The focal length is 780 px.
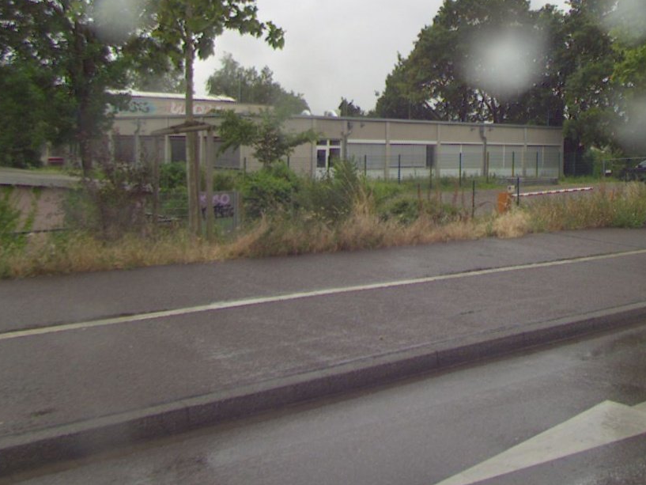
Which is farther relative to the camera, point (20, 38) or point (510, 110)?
point (510, 110)

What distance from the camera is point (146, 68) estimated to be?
40038 mm

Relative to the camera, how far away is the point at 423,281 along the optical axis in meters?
8.22

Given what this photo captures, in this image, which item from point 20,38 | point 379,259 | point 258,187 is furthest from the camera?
point 20,38

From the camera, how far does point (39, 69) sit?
98.3 feet

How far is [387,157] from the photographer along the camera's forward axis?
168ft

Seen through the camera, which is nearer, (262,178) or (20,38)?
(262,178)

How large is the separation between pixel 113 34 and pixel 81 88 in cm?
257

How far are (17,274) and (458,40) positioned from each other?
214ft

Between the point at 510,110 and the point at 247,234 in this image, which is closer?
the point at 247,234

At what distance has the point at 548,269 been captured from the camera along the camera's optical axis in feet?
30.1

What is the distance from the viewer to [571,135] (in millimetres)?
68029

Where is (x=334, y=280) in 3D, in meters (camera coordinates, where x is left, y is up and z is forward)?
(-0.12, -0.36, 8.06)

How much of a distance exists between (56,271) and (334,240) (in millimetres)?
3474

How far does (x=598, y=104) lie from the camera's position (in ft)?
184

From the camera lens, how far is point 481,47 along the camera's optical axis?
74944 mm

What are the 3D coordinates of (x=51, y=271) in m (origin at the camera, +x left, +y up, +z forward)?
(2.75, -0.27, 8.27)

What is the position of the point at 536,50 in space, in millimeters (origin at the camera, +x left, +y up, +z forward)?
(-18417, 15853, 65304)

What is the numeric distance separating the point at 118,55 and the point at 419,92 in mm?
42201

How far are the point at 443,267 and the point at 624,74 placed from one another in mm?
10189

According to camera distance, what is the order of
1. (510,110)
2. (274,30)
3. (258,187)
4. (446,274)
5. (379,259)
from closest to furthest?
(446,274)
(379,259)
(274,30)
(258,187)
(510,110)

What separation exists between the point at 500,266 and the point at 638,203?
6.50 meters

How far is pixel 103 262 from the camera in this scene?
8610mm
